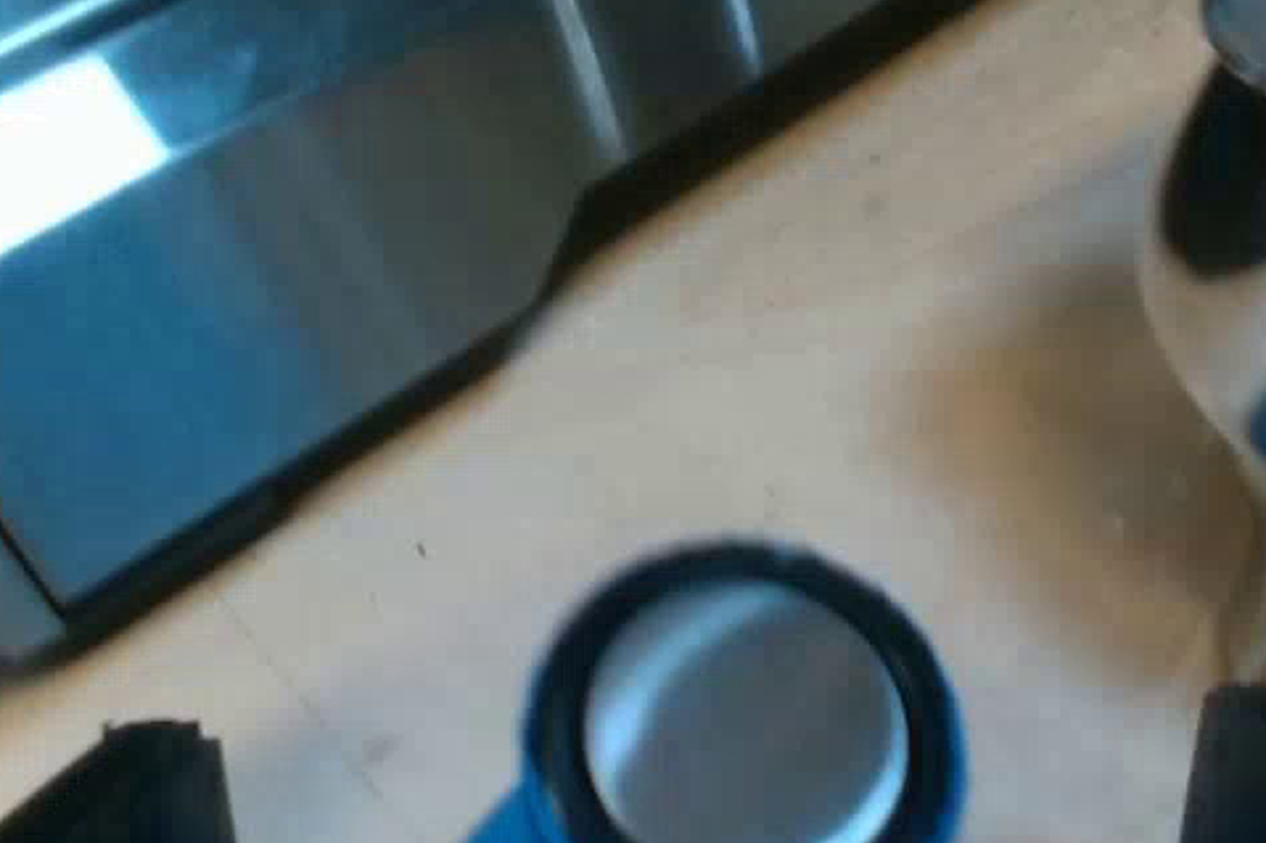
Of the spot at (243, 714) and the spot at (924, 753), the spot at (243, 714) is lower.
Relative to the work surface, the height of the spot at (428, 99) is 4.5 centimeters.
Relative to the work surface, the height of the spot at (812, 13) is 2.9 centimeters.
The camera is 15.2 centimeters above the work surface.
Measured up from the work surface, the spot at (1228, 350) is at 4.5 centimeters.
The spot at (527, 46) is 4.5 centimeters above the work surface.
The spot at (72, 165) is 5.3 centimeters above the work surface.
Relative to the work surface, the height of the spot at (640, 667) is 7.0 centimeters.
